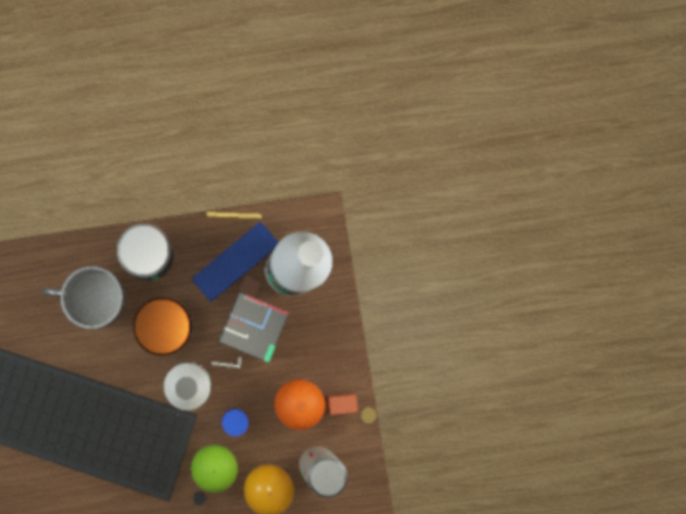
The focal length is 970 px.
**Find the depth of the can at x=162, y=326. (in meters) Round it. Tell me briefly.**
Close to 1.4m.

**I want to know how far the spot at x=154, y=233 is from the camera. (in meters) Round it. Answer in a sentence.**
That's 1.3m.

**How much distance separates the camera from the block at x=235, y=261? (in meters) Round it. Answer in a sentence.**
Its depth is about 1.4m.

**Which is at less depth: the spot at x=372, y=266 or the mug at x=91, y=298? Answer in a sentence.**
The mug at x=91, y=298 is closest.

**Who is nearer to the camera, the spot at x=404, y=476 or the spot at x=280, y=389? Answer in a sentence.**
The spot at x=280, y=389 is the nearer one.

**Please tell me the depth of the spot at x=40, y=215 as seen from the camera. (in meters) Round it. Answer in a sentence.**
I'd say 2.2m.

